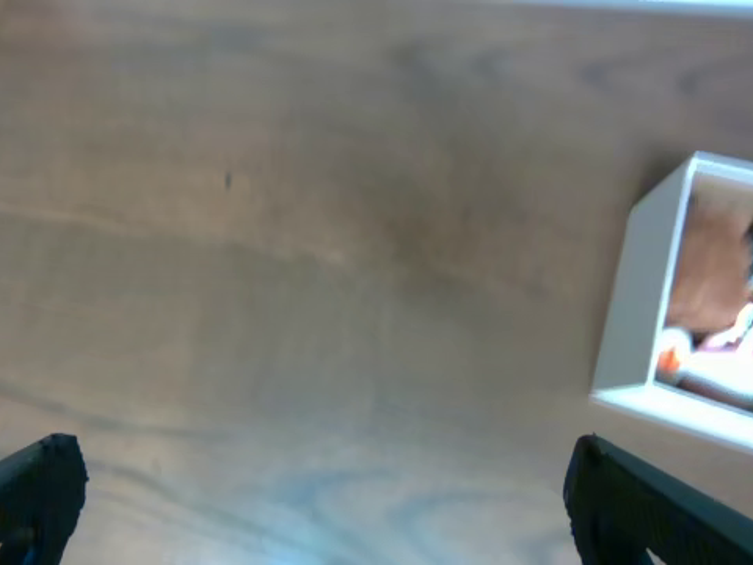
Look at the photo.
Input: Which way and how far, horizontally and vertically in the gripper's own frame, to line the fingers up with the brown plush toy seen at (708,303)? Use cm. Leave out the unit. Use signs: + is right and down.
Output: [30.3, 11.3]
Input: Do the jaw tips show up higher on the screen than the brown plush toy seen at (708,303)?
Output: no
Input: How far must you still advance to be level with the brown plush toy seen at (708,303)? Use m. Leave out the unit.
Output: 0.272
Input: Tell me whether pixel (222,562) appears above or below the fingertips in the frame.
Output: below
